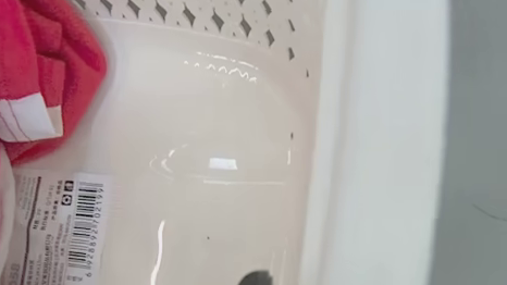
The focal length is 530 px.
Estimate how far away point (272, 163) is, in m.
0.202
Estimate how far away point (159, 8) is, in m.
0.193
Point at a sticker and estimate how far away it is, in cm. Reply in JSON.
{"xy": [58, 239], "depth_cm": 20.6}
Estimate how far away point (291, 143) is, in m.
0.201
